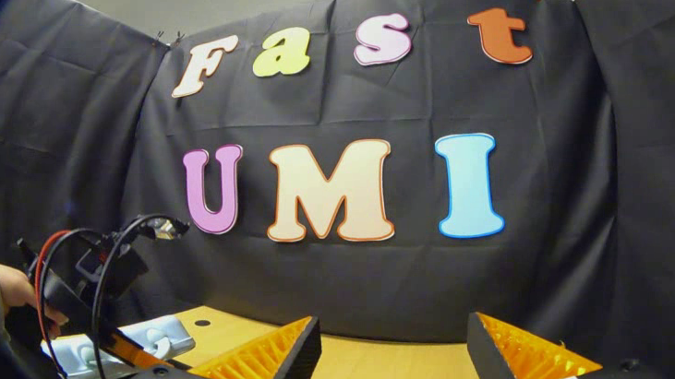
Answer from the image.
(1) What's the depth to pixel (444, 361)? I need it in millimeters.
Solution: 589 millimeters
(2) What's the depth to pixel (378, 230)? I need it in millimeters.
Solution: 783 millimeters
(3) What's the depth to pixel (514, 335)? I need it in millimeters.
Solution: 109 millimeters
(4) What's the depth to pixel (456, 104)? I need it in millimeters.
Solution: 768 millimeters
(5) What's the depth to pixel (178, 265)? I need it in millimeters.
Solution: 971 millimeters
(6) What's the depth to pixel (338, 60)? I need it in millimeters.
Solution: 903 millimeters
